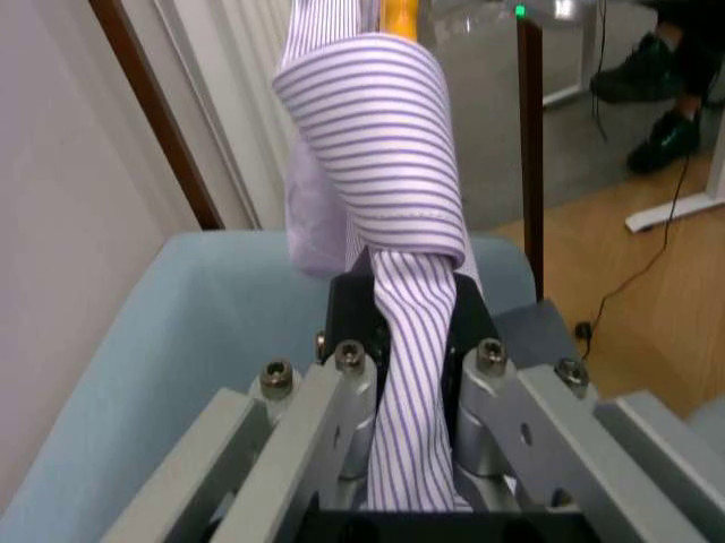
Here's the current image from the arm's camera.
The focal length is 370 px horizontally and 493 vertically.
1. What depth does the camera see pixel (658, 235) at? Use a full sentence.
From the viewpoint of this photo, pixel (658, 235) is 1277 millimetres away.
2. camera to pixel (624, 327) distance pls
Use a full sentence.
Pixel (624, 327) is at a depth of 1123 millimetres.
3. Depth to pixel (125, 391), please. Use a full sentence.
The camera sees pixel (125, 391) at a depth of 498 millimetres.
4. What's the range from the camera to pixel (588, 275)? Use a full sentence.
From the viewpoint of this photo, pixel (588, 275) is 1269 millimetres away.
